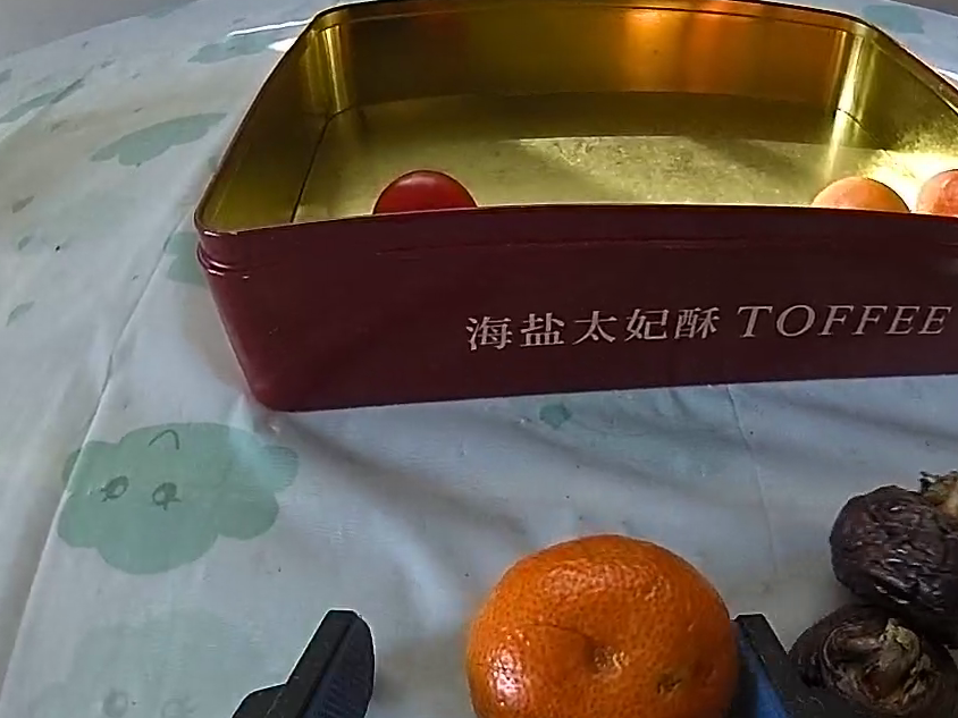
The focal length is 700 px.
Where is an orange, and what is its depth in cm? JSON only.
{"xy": [598, 655], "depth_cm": 9.4}
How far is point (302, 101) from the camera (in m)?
0.22
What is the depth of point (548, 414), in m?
0.16
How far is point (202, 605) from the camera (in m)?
0.13
